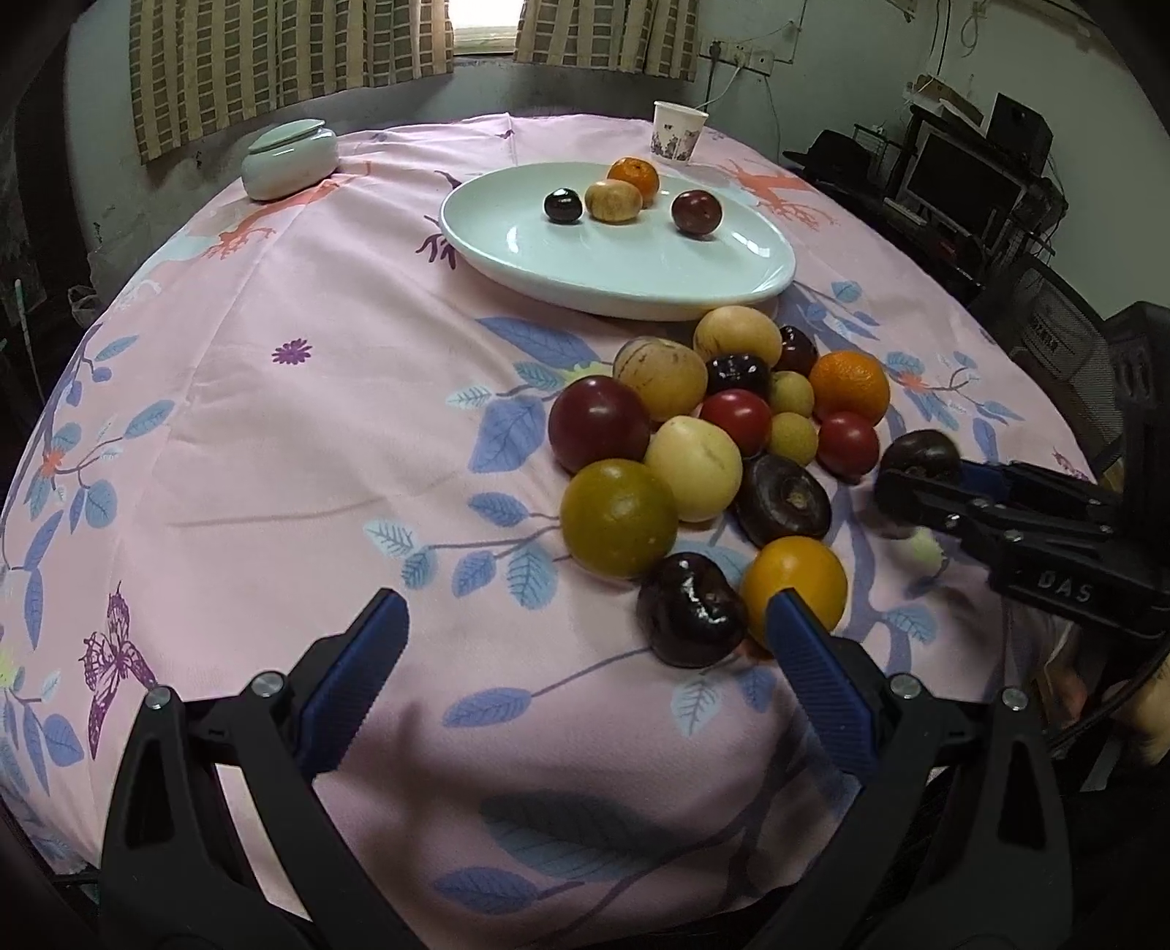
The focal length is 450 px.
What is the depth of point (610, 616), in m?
0.145
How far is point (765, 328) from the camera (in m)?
0.207
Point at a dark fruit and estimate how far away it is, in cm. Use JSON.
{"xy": [692, 614], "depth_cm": 12.2}
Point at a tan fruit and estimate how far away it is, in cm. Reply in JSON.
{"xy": [664, 370], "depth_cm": 17.9}
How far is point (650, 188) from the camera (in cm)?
33.8
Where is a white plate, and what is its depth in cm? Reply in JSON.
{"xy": [640, 268], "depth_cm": 28.4}
